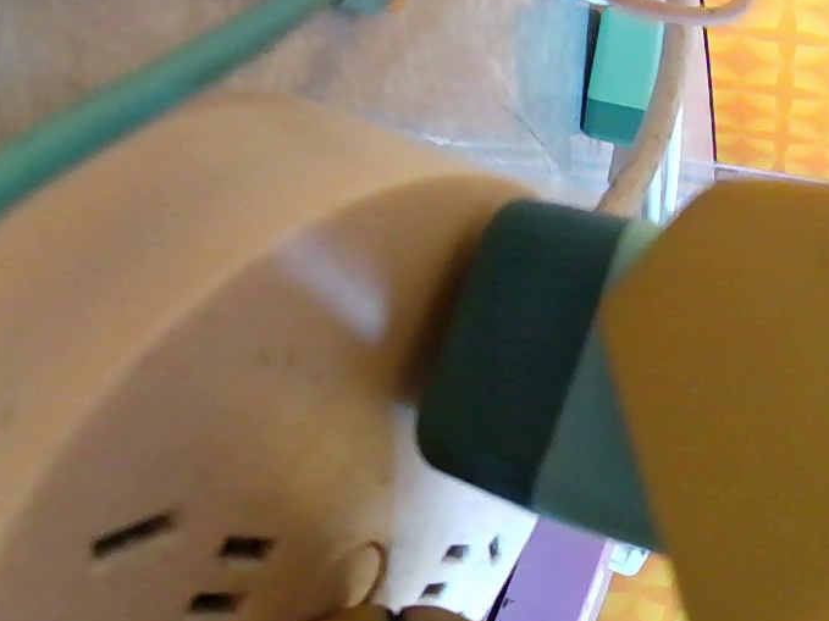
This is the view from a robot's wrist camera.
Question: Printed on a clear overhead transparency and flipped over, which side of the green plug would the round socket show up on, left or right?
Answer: Right

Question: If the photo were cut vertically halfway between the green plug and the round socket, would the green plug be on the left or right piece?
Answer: Right

